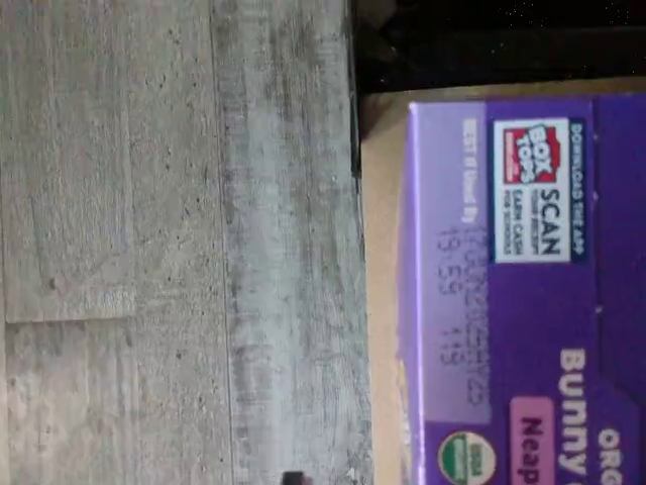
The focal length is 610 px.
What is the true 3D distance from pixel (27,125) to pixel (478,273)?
~14.6 inches

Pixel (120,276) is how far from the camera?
It's about 15.2 inches away.

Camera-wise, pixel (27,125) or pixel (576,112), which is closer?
Pixel (576,112) is closer.

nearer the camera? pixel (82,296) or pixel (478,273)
Closer: pixel (478,273)

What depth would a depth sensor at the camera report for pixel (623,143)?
4.1 inches or so.

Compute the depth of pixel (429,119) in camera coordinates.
It's about 4.3 inches away.

